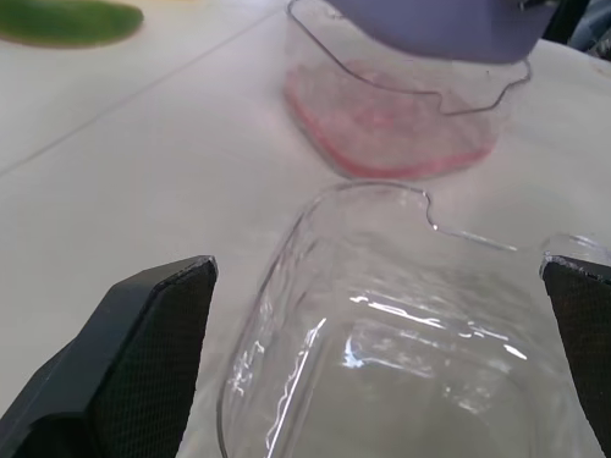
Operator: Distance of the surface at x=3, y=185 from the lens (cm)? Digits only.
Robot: 27.9
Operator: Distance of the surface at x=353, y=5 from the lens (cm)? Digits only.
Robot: 26.2
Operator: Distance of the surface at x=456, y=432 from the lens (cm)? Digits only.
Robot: 20.8
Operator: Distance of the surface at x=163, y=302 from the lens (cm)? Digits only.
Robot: 7.5
